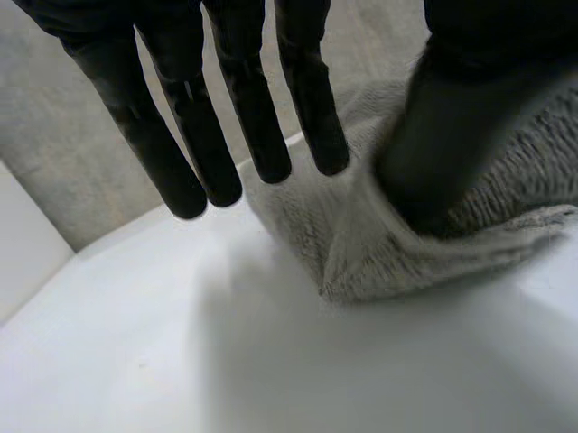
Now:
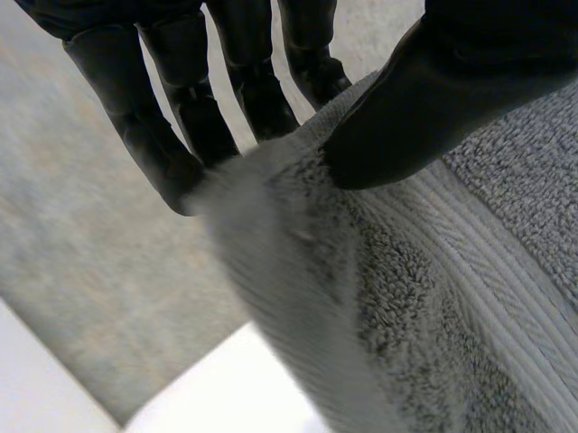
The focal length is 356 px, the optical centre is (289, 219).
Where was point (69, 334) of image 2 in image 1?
[25, 147]
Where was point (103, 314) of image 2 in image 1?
[61, 133]
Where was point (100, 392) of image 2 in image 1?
[56, 215]
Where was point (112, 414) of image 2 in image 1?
[67, 240]
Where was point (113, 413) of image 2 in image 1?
[68, 239]
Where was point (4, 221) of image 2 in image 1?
out of view
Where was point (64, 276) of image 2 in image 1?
[18, 79]
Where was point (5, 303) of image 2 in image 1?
out of view
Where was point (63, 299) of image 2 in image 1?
[17, 106]
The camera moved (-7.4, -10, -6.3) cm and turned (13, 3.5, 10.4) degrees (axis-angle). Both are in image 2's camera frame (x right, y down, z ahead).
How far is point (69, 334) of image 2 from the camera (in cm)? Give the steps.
In image 1: (25, 147)
Lens distortion: small
Without the rotation = (25, 147) rotated by (-13, -3.5, -10.4) degrees = (-11, 280)
Parallax in x = -11 - 69 = -80 px
Pixels from centre = -11 - 289 = -300 px
Depth = (focal length × move right - pixels from centre × move ahead) / parallax = (356 × (-7.4) - (-300) × (-6.3)) / (-80) = (-2634.4 - 1890) / (-80) = -4524.4 / (-80) = 56.6 cm
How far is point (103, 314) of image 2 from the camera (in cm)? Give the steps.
In image 1: (61, 133)
Lens distortion: small
Without the rotation = (61, 133) rotated by (-13, -3.5, -10.4) degrees = (28, 258)
Parallax in x = 28 - 103 = -75 px
Pixels from centre = 28 - 289 = -261 px
Depth = (focal length × move right - pixels from centre × move ahead) / parallax = (356 × (-7.4) - (-261) × (-6.3)) / (-75) = (-2634.4 - 1644.3) / (-75) = -4278.7 / (-75) = 57.0 cm
